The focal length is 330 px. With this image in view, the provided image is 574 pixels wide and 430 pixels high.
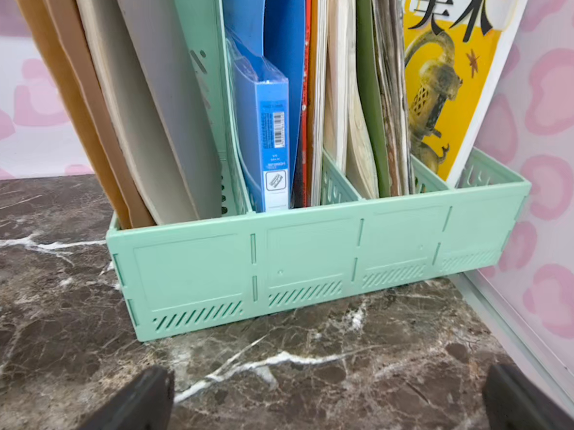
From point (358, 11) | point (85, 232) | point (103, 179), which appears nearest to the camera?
point (103, 179)

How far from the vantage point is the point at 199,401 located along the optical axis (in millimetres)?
217

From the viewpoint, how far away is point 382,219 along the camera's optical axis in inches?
9.45

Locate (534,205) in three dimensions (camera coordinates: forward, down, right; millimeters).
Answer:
(302, -9, 249)

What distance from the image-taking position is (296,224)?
0.22 metres

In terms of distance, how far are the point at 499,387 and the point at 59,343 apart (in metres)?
0.27

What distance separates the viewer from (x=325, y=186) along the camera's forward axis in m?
0.30

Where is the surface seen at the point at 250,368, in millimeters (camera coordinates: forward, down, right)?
(233, 98, -23)

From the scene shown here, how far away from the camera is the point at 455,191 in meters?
0.24

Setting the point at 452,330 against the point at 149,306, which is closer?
the point at 149,306

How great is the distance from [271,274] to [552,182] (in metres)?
0.27

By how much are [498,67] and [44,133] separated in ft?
1.70

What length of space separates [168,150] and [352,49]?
0.15 metres

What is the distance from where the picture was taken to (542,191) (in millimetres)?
292

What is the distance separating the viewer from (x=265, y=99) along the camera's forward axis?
190mm

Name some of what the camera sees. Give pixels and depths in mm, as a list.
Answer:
- mint file organizer [315,261]: 246 mm

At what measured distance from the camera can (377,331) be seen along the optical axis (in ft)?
0.83

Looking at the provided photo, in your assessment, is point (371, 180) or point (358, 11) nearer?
point (358, 11)
